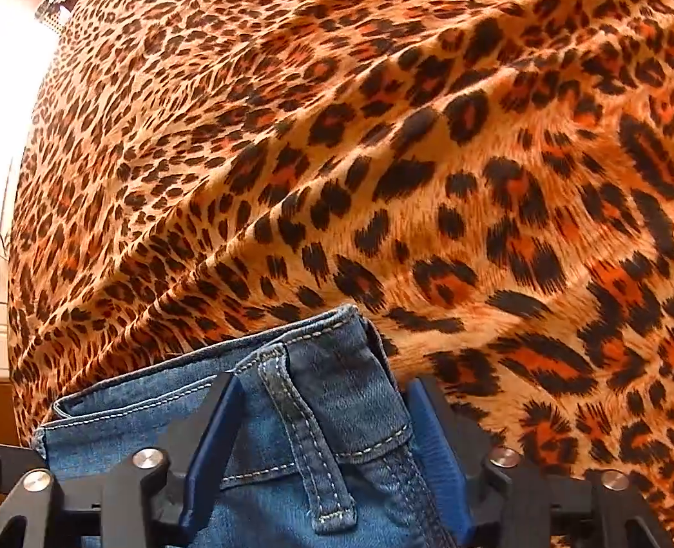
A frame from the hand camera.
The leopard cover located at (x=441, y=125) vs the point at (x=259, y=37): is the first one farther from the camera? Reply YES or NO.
NO
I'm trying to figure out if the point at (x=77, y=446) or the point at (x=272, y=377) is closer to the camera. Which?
the point at (x=272, y=377)
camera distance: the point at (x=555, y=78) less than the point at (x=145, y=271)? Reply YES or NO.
YES
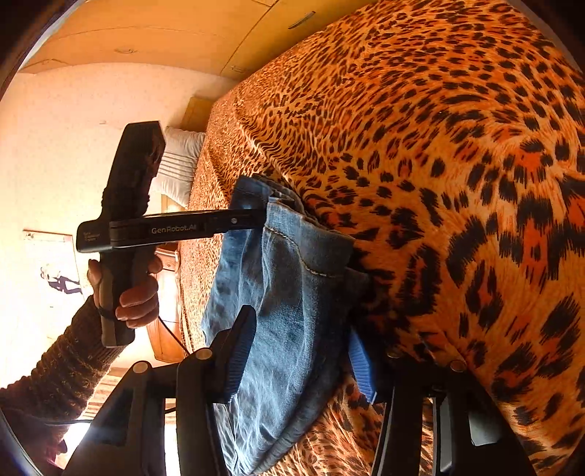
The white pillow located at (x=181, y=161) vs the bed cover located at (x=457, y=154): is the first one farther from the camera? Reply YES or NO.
YES
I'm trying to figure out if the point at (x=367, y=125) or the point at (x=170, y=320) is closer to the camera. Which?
the point at (x=367, y=125)
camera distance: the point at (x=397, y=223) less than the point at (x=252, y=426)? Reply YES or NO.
YES
